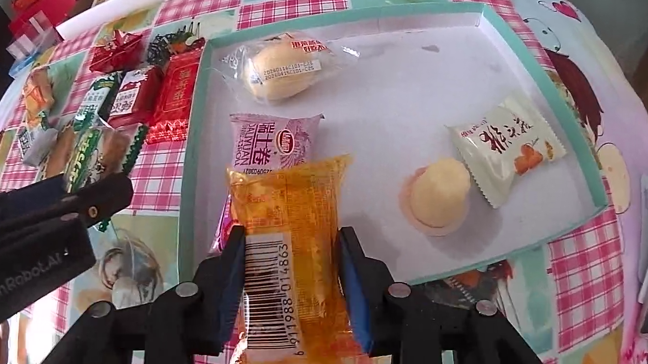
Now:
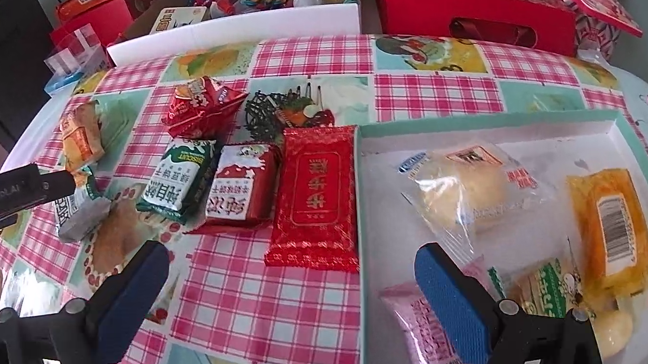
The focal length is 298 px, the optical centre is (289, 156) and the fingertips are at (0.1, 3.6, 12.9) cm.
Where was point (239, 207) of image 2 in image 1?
[128, 105]
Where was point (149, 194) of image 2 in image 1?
[79, 114]
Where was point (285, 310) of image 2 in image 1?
[156, 171]
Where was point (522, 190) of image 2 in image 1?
[309, 54]
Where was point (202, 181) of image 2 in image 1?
[112, 99]
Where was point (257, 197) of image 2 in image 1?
[140, 98]
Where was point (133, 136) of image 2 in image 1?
[74, 86]
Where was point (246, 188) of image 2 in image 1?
[134, 94]
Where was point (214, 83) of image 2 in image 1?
[121, 32]
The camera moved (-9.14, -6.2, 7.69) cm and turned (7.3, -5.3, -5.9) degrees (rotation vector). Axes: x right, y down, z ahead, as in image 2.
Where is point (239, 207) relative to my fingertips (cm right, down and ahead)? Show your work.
In image 1: (128, 105)
Lens distortion: too large to triangulate
Estimated depth ≈ 18.9 cm
Right of the camera = (x - centre x) × depth / focal length = (239 - 289) × 18.9 / 298 = -3.2 cm
Down from the camera = (y - centre y) × depth / focal length = (207 - 156) × 18.9 / 298 = 3.2 cm
Offset = (right, down, depth) - fingertips = (-3.2, 3.2, 18.9) - (0.1, 3.6, 12.9) = (-3.3, -0.4, 6.0) cm
Is that point where the fingertips would close? no
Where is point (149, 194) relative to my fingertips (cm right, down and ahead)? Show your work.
In image 1: (79, 114)
Lens distortion: too large to triangulate
Estimated depth ≈ 21.0 cm
Right of the camera ≈ -10.7 cm
Down from the camera ≈ 2.9 cm
Offset = (right, down, depth) - fingertips = (-10.7, 2.9, 21.0) - (0.1, 3.6, 12.9) = (-10.8, -0.7, 8.1) cm
Is that point where the fingertips would close? no
